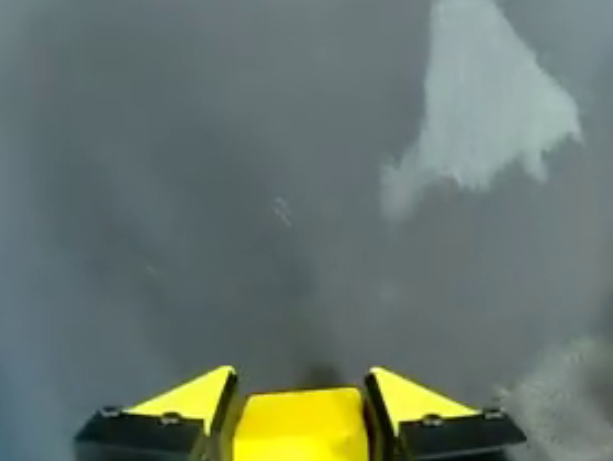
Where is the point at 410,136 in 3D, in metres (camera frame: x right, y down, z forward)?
(0.030, -0.027, 0.129)

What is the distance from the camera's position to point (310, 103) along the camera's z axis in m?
0.13

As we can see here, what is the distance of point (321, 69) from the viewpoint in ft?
0.43

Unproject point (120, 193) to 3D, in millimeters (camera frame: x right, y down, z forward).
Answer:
(-58, -11, 138)

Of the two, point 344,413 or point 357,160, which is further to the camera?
point 357,160

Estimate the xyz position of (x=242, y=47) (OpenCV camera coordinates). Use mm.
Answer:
(-20, -56, 135)

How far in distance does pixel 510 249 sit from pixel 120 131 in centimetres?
12.4

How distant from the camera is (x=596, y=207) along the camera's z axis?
12.3 centimetres

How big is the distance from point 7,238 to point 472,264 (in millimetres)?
154

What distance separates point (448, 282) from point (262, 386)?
61 millimetres

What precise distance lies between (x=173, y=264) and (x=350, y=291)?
53mm

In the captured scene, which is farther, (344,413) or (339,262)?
(339,262)

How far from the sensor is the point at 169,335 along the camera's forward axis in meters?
0.14

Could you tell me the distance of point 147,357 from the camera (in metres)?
0.14

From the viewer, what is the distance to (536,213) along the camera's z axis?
12.5 cm

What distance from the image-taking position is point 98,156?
0.456 feet

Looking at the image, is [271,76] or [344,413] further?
[271,76]

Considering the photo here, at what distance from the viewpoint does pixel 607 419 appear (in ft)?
0.39

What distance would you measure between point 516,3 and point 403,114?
56mm

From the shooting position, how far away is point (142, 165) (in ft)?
0.45
